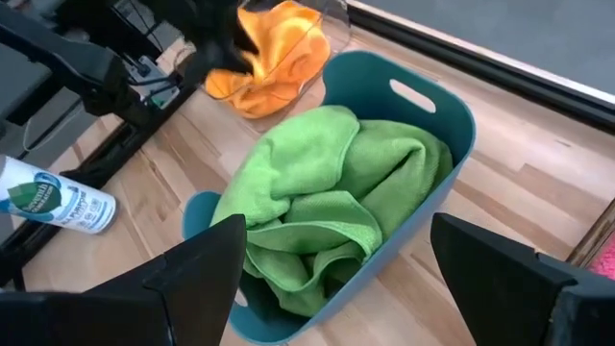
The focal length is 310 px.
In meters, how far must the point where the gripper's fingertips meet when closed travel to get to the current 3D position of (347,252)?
0.16

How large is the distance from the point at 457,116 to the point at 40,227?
0.73m

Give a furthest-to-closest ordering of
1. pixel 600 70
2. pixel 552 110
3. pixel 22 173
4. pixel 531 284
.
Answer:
pixel 600 70 > pixel 22 173 > pixel 552 110 > pixel 531 284

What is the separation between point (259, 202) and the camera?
0.29 m

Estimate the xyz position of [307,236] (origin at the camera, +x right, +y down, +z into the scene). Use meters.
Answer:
(-0.005, 0.053, 0.267)

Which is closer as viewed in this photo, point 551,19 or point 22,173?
point 22,173

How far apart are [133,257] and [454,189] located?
0.48m

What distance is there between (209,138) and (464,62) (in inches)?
16.01

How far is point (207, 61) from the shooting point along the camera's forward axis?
368 millimetres

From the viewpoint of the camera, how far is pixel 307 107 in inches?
19.10

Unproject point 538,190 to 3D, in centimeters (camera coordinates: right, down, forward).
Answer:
(23.9, 1.7, 32.7)

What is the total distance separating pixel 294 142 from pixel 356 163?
0.07 metres

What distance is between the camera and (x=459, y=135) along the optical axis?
28.0cm

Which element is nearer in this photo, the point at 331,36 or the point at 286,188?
the point at 286,188

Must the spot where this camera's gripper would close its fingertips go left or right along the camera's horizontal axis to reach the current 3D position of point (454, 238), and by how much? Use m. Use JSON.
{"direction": "right", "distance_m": 0.031}

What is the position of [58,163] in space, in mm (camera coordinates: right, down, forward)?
(-560, -23, 678)

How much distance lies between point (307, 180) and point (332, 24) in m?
0.34

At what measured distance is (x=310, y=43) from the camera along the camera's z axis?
18.11 inches

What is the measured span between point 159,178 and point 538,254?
570mm

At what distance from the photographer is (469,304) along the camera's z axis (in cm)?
8.5

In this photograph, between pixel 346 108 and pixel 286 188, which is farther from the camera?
pixel 346 108

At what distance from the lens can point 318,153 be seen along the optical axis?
0.32 meters

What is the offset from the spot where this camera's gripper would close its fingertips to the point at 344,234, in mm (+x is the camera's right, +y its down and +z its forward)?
(14, 27, 130)

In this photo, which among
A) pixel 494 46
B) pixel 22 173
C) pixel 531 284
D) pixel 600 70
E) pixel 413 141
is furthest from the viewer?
pixel 494 46

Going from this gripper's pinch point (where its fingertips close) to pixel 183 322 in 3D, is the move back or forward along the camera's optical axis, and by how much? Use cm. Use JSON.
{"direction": "back", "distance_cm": 4.4}

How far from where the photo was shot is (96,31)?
77.5 cm

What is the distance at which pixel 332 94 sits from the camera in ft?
1.21
